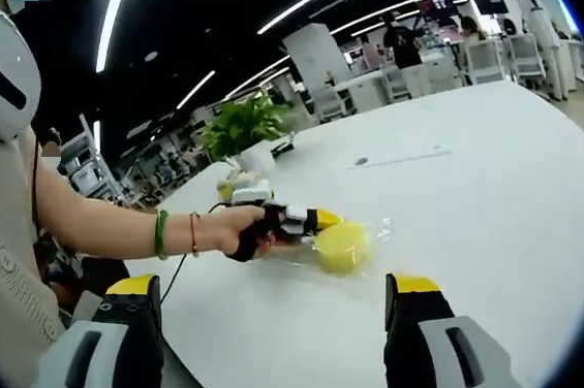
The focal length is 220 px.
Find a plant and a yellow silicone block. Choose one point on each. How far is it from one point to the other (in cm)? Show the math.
Plant: pixel (244, 124), depth ≈ 80.1 cm
Yellow silicone block: pixel (340, 245), depth ≈ 28.8 cm
Offset in the image plane ≈ 36.8 cm
Depth offset = 80.1 − 28.8 = 51.3 cm
Total distance = √(offset in the image plane² + depth offset²) = √(36.8² + 51.3²) = 63.1 cm
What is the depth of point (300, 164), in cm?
79.4
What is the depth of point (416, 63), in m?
1.972
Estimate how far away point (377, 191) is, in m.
0.413
